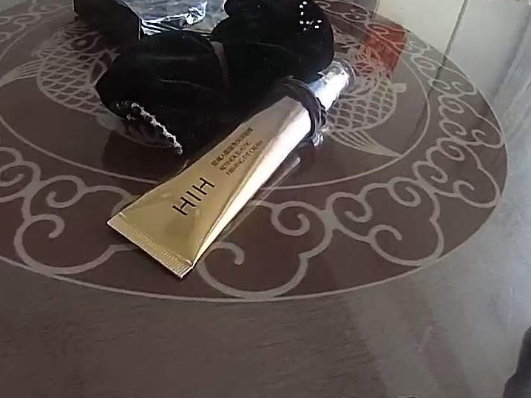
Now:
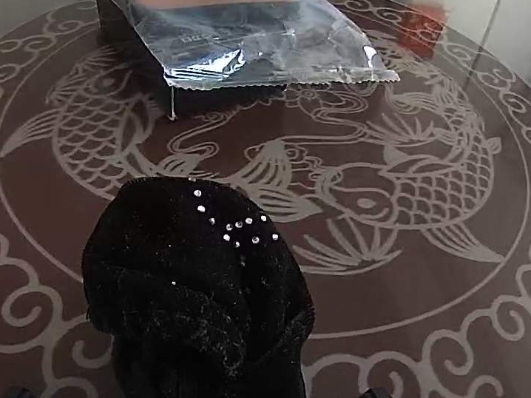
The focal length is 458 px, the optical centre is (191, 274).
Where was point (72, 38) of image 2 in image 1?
[53, 16]
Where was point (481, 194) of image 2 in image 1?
[383, 116]
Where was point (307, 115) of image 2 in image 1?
hidden
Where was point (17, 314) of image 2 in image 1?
[4, 180]
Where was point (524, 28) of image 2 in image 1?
[450, 17]
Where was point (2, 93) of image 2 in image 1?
out of view
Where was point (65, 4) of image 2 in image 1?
out of view
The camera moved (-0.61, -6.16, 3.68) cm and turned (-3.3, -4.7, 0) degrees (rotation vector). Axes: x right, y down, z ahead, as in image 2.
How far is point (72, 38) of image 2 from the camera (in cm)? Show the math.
Same point in image 1: (53, 16)
Lens distortion: too large to triangulate
Depth by eye: about 23.5 cm
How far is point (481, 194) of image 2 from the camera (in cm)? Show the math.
Same point in image 1: (383, 116)
Lens distortion: too large to triangulate
Depth by eye: about 16.8 cm
